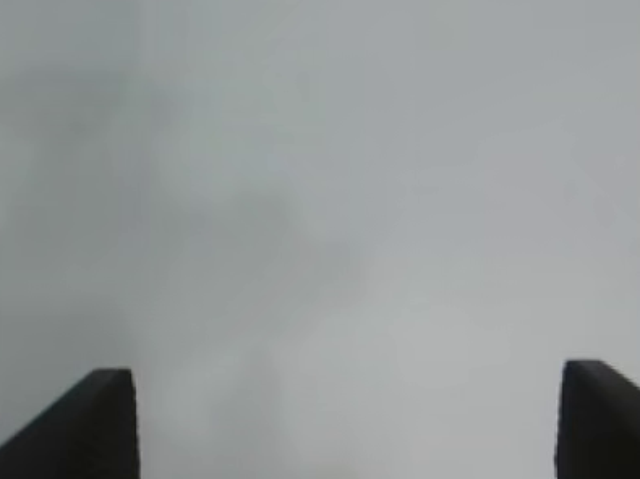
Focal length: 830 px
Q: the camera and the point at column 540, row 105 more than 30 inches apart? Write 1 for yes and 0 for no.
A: 0
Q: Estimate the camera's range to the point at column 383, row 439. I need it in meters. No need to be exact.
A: approx. 0.33 meters
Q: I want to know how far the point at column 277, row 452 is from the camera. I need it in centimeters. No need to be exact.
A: approx. 33 centimeters
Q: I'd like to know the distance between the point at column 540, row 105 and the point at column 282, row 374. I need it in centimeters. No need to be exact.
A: approx. 19 centimeters
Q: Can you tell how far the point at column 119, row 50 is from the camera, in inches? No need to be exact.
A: approx. 17 inches
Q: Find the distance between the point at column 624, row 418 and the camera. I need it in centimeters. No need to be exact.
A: approx. 10 centimeters
